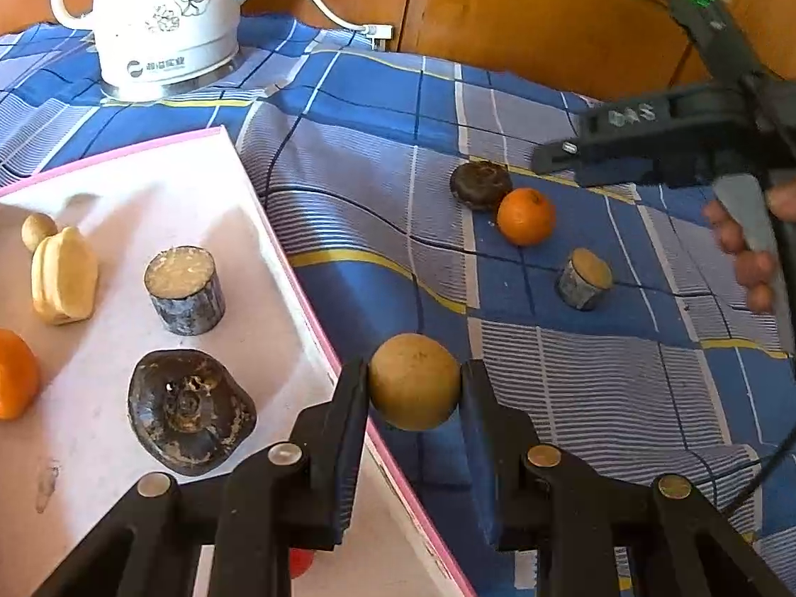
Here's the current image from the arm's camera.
**Which of the two gets the larger horizontal pixel coordinate, the small yellow fruit at (412, 375) or the dark fruit at (188, 410)?**
The small yellow fruit

**Which way would a fan aimed from the small yellow fruit at (412, 375) at the dark fruit at (188, 410) push the air, right or left as seen by the camera?**
Left

